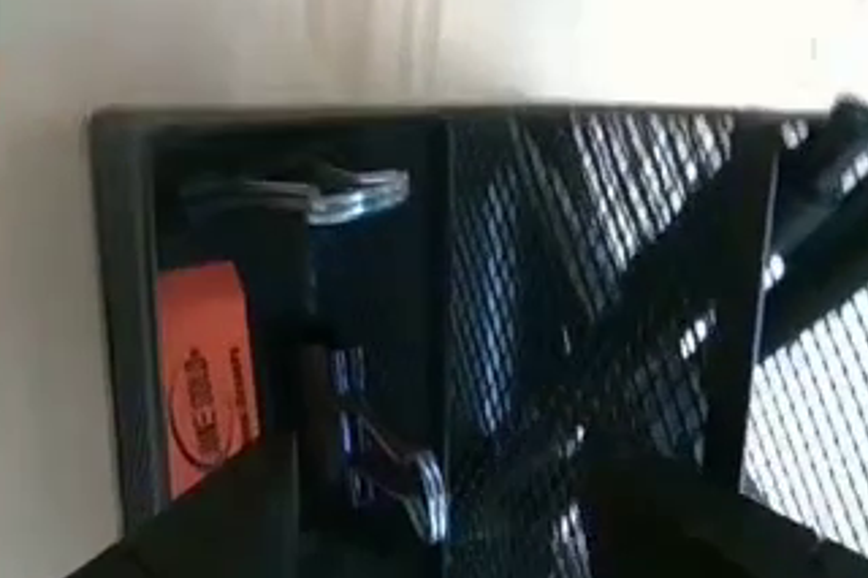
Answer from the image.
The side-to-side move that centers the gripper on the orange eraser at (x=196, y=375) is 4.2 cm to the left.
